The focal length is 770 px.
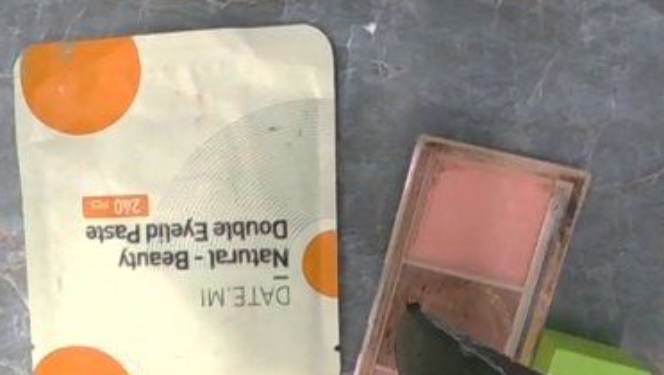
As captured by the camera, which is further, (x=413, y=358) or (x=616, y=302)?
(x=616, y=302)

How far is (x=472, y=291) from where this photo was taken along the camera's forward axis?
228 mm

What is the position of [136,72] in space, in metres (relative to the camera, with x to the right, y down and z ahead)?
(-0.059, -0.035, 0.230)

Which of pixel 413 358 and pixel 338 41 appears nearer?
pixel 413 358

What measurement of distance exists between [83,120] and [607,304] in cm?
16.4

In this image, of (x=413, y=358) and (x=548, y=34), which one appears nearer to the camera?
(x=413, y=358)

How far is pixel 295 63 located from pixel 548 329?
0.106 m

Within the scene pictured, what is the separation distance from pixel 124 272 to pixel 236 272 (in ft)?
0.116

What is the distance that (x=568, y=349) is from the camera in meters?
0.216

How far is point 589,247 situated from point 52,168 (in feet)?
0.528

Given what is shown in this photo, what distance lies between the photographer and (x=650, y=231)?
0.771ft

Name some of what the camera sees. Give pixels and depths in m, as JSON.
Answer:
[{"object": "white-orange sachet", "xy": [182, 213], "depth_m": 0.232}, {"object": "pink-brown blush palette", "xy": [477, 258], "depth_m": 0.228}]

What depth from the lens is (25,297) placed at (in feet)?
0.781

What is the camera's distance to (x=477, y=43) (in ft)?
0.759

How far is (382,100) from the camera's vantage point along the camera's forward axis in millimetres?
233

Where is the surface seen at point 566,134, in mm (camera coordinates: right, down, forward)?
(64, -14, 233)

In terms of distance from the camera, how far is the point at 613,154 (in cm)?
23.3

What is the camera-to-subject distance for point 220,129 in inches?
9.09
